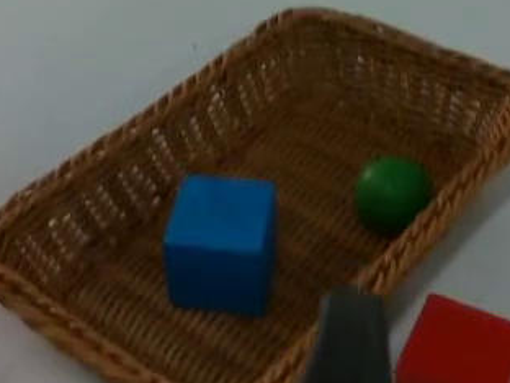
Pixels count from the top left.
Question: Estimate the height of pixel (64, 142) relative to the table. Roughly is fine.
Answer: 0 cm

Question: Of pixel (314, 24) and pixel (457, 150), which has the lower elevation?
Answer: pixel (457, 150)

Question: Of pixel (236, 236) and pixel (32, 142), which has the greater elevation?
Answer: pixel (236, 236)

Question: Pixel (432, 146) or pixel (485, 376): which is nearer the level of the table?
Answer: pixel (432, 146)

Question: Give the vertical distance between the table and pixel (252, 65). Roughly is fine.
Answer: 5 cm

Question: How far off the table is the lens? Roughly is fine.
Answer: 44 cm

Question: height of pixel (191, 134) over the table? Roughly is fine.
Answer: 4 cm

